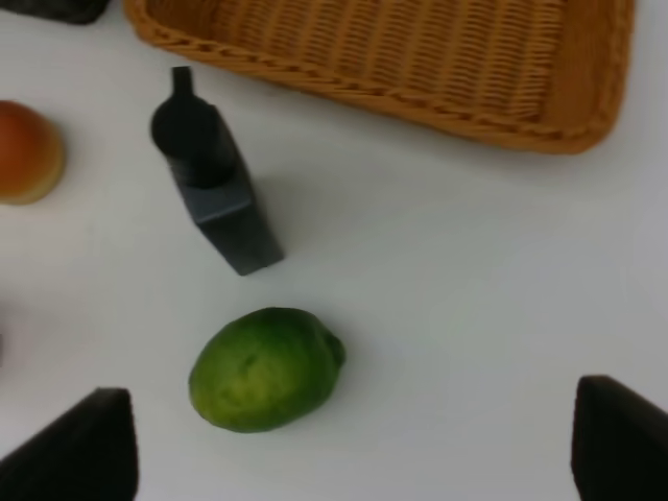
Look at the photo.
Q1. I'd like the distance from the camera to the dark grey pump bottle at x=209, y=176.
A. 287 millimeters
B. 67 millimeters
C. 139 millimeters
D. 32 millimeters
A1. A. 287 millimeters

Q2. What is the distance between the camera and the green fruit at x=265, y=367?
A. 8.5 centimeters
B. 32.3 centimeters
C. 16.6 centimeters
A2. B. 32.3 centimeters

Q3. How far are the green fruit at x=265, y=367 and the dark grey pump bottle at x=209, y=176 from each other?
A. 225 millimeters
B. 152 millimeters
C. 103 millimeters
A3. C. 103 millimeters

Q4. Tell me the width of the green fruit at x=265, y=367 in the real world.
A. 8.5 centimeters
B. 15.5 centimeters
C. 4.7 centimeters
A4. A. 8.5 centimeters

